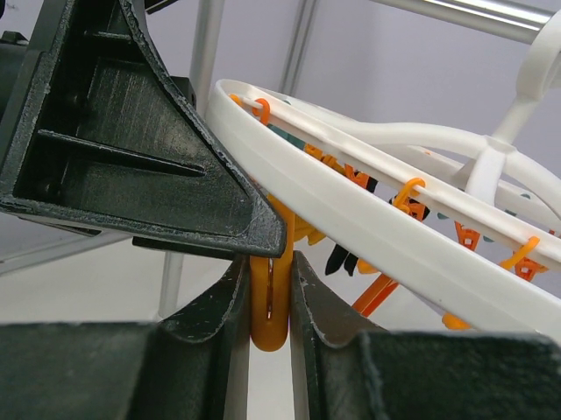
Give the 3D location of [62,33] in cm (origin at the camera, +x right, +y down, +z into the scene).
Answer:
(-6.7, -5.5, 10.4)

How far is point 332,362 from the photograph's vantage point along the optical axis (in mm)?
47

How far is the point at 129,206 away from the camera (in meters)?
0.107

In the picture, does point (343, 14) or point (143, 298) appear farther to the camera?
point (343, 14)

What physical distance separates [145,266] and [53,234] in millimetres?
195

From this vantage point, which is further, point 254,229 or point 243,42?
point 243,42

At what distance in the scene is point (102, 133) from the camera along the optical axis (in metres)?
0.112

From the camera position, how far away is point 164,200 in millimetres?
109

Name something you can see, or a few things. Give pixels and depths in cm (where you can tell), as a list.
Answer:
- dark sock (342, 259)
- orange peg (270, 302): 11.8 cm

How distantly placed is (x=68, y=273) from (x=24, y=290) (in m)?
0.063

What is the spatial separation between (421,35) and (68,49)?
2.077ft

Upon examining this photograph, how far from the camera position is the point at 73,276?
0.554m

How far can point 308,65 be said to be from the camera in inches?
30.65

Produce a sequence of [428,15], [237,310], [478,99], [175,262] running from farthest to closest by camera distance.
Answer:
[478,99] > [175,262] > [428,15] > [237,310]

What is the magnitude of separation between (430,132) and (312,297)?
0.674 ft

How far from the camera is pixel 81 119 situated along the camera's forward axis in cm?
11.2

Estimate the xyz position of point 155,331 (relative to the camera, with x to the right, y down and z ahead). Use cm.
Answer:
(-1.3, 1.2, 3.4)

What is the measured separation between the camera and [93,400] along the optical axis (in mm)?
30
